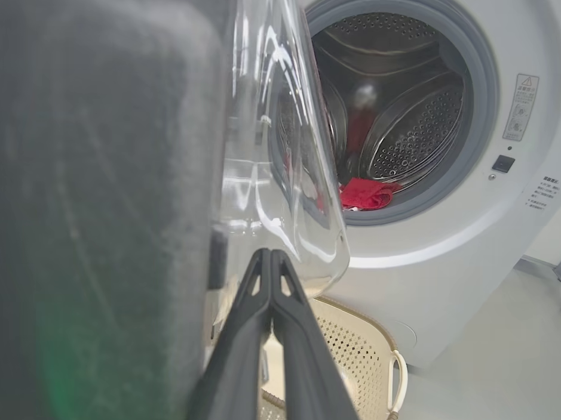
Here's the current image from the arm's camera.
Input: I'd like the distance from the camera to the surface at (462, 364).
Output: about 68.6 centimeters
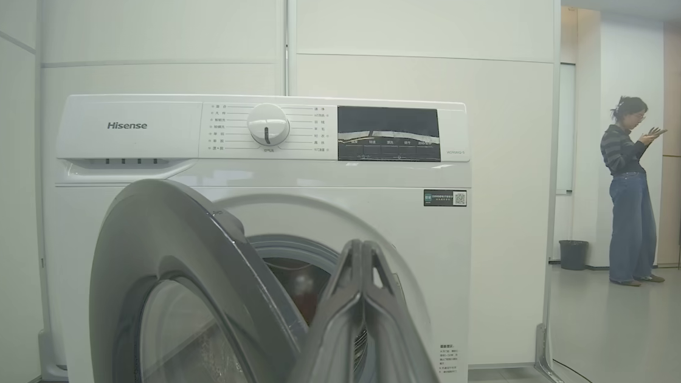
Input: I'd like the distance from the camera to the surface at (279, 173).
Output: about 40.3 centimeters
